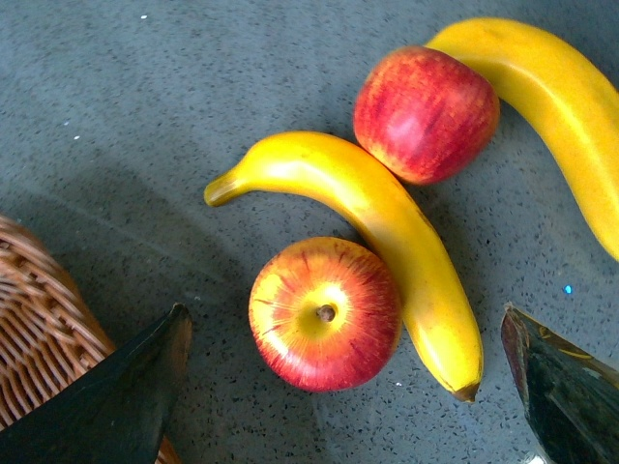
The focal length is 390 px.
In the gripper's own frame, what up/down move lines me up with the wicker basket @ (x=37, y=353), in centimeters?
9.9 cm down
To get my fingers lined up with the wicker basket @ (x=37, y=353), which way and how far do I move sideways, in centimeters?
16.6 cm to the left
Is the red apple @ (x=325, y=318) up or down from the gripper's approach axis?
down
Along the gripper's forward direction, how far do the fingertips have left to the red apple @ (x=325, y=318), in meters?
0.053 m
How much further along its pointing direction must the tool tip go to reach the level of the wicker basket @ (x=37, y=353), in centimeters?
8.1 cm
